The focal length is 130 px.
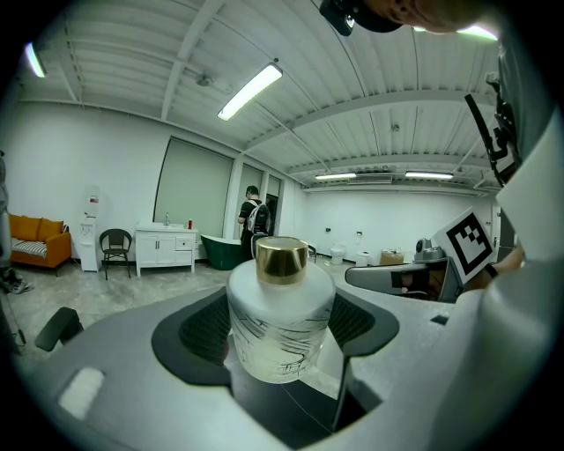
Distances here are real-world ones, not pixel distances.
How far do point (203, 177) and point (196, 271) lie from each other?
2.009 metres

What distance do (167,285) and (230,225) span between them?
76.51 inches

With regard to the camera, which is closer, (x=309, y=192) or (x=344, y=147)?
(x=344, y=147)

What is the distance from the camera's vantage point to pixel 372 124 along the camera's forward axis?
169.8 cm

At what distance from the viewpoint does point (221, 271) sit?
2448 millimetres

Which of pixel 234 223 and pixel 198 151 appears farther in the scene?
pixel 234 223

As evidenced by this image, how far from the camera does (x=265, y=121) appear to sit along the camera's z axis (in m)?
2.126

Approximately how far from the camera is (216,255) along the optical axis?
2.406 m

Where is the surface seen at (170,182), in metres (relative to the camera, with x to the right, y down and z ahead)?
(-2.188, -0.819, 2.151)

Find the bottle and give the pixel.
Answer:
(279, 329)

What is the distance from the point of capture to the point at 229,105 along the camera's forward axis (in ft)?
4.512

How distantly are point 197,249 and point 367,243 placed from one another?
15.925 ft

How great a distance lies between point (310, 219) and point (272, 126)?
378.9 cm

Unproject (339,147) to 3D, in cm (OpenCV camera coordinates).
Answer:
(132.8, -172.2, 262.2)

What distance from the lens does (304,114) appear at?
1873 mm

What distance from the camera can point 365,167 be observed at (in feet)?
10.656

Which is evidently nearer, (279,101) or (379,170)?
(279,101)

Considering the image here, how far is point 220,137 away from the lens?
249.5 centimetres
